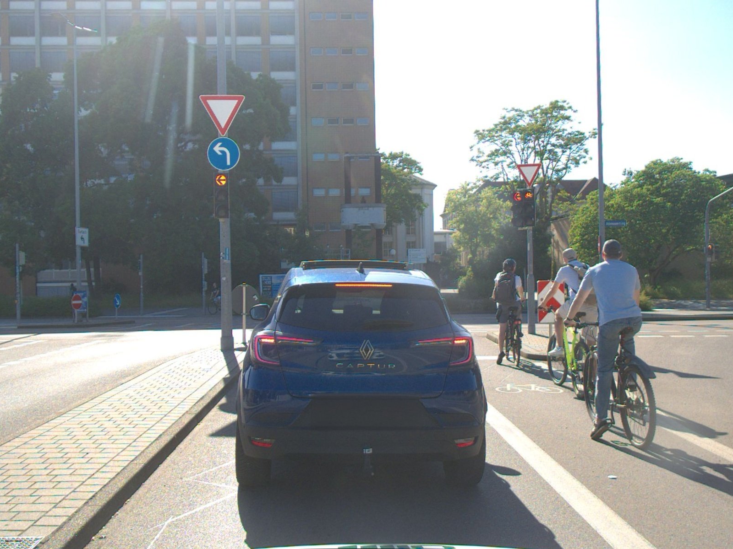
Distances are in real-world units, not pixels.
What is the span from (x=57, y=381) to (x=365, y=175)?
70.0 meters

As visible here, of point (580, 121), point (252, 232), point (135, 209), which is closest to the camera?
point (135, 209)

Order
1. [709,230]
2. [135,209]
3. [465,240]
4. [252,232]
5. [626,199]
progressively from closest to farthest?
[709,230]
[626,199]
[135,209]
[252,232]
[465,240]

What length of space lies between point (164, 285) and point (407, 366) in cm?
6033

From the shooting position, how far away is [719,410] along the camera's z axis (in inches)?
336

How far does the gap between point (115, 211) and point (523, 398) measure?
43.7 m

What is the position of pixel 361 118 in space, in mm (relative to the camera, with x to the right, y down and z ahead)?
(-520, -16093, 79886)

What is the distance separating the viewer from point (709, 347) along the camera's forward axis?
1475cm

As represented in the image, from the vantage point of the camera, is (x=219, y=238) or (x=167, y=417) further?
(x=219, y=238)

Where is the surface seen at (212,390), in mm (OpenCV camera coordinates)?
(-1861, 1338, 8934)

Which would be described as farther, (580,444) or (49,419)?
(49,419)

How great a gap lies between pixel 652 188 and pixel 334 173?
135ft

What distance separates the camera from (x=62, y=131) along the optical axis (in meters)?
49.1

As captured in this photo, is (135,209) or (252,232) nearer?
(135,209)

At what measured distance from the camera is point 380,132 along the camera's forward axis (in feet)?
262

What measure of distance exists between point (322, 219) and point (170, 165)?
3116 centimetres

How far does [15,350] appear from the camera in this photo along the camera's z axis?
17015 millimetres

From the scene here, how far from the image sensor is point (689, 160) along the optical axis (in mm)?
47456

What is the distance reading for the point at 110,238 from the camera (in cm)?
5097

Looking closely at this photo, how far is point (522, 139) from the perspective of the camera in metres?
67.0

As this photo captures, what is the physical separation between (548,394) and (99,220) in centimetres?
4332

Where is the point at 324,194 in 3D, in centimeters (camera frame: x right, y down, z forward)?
(-452, -819, 7959)

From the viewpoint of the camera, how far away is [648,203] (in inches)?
1695
